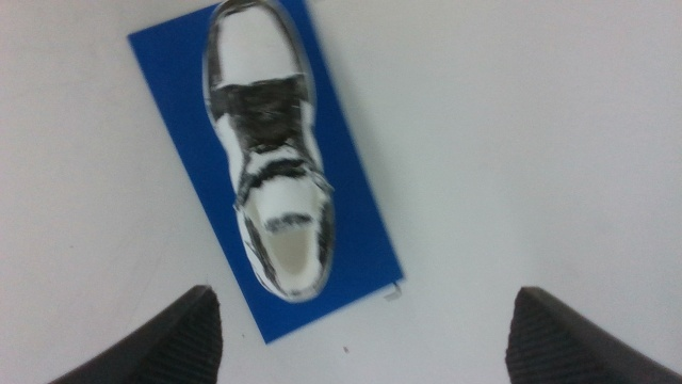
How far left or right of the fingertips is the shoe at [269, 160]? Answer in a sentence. The left/right displacement of the shoe at [269, 160] relative to the tool tip is 3.8 cm to the left.
